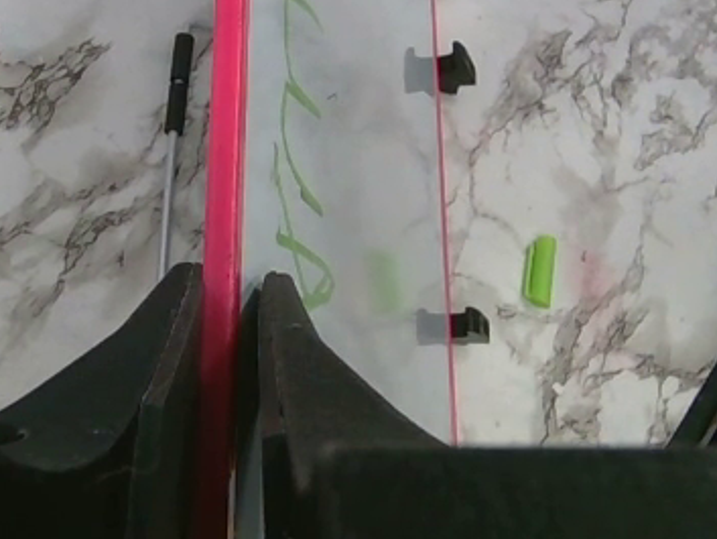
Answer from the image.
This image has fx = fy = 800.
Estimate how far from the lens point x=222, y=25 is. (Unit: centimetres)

14.3 centimetres

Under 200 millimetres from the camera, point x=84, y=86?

no

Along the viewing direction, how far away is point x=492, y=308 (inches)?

18.1 inches

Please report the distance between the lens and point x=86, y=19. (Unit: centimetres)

38.9 centimetres

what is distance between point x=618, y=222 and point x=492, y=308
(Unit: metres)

0.114 metres

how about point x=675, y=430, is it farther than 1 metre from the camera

no

